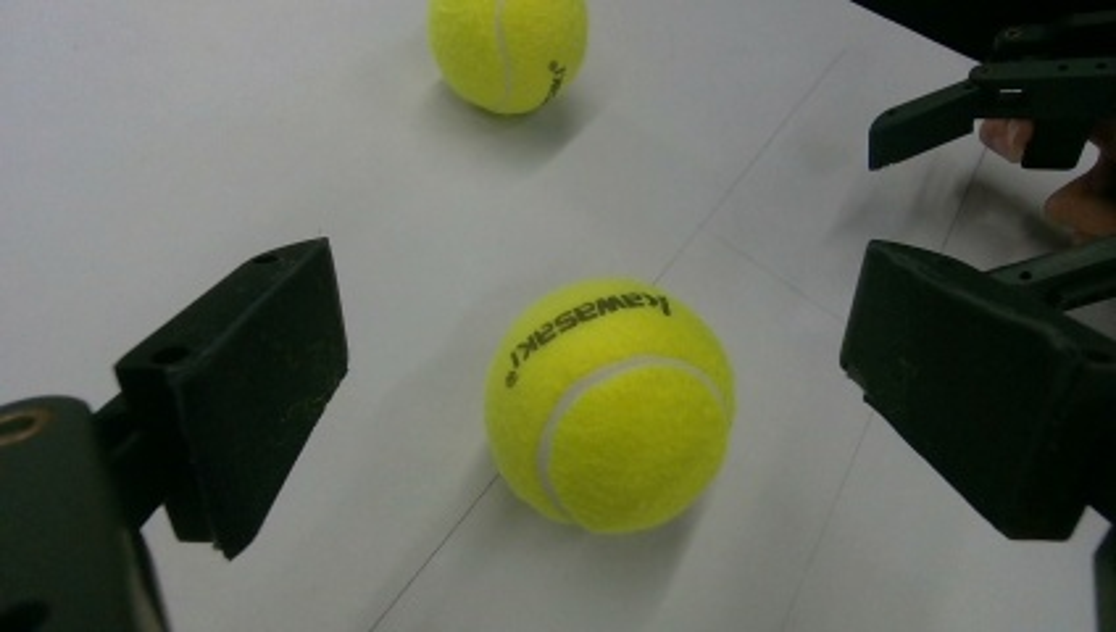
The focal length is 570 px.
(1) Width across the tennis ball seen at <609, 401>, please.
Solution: 2.4 in
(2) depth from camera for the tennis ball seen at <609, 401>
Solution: 4.9 in
